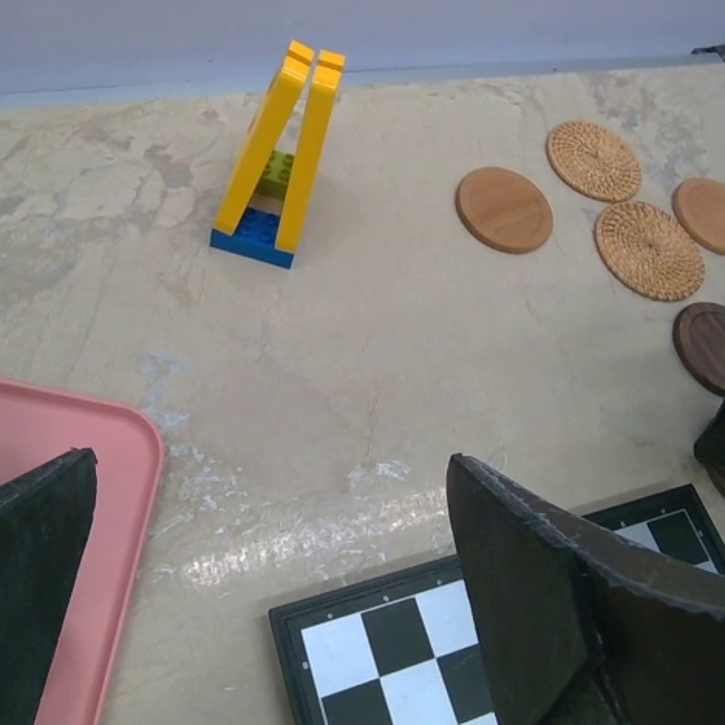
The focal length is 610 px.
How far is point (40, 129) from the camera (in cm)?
47.5
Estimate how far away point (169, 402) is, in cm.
40.1
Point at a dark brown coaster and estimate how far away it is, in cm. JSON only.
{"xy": [707, 328], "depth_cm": 51.6}
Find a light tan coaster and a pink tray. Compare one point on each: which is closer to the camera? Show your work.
Light tan coaster: at (645, 248), depth ≈ 54.5 cm
Pink tray: at (13, 425), depth ≈ 37.1 cm
Depths: 37.1 < 54.5
Answer: pink tray
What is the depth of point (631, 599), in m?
0.068
